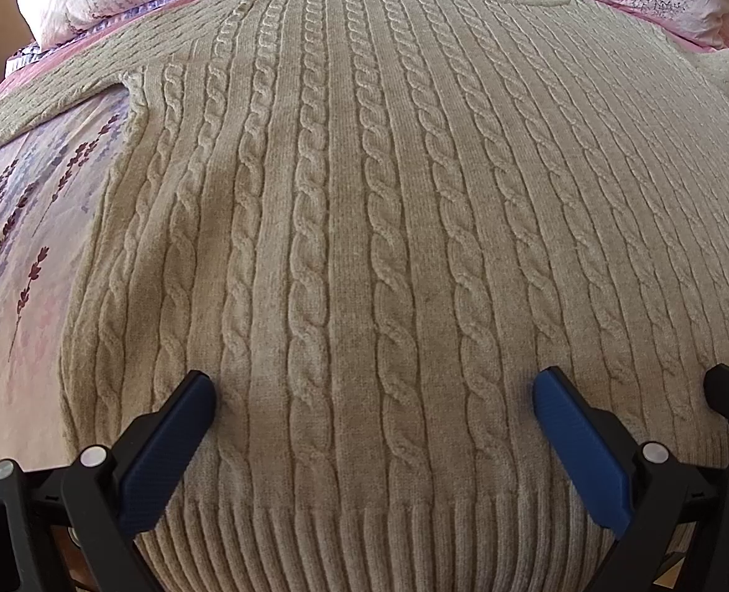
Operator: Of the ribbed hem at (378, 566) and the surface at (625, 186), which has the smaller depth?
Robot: The nearer one is the ribbed hem at (378, 566).
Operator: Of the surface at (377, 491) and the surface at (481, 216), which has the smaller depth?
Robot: The nearer one is the surface at (377, 491).
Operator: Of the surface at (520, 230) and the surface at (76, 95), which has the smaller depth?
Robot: The nearer one is the surface at (520, 230).
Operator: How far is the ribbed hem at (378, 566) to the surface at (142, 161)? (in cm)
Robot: I'd say 18.1 cm.
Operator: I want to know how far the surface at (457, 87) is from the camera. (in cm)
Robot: Close to 16.5 cm.
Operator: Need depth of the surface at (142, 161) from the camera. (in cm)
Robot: That's 14.6 cm.
